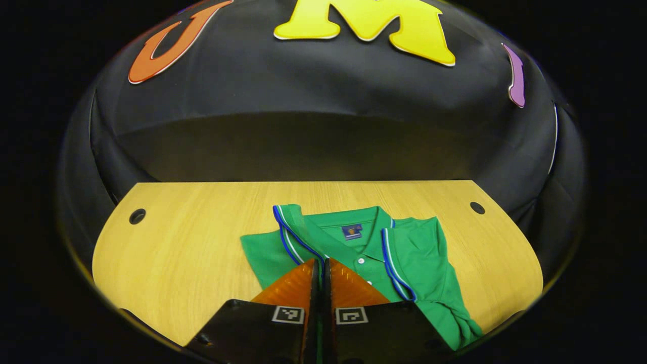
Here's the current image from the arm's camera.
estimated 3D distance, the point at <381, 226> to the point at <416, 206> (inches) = 5
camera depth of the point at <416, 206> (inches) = 11
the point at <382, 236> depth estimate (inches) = 8
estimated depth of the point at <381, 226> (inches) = 8
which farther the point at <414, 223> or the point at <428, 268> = point at <414, 223>
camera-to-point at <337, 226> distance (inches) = 8
